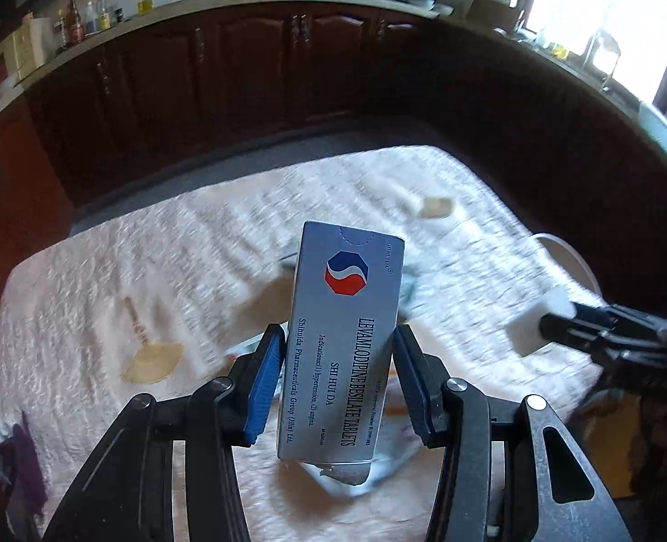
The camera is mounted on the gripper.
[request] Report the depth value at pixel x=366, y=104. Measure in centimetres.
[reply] Roughly 134.3 cm.
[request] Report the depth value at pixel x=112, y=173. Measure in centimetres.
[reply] Roughly 90.3 cm.
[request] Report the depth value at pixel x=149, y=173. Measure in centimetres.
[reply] Roughly 102.9 cm.
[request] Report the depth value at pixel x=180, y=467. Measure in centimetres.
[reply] Roughly 16.4 cm.
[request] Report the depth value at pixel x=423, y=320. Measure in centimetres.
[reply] Roughly 26.1 cm.
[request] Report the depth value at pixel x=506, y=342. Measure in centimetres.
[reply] Roughly 24.7 cm.
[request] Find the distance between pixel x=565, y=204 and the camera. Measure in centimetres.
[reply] About 91.5 cm.
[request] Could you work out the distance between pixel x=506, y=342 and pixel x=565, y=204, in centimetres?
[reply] The distance is about 115.3 cm.
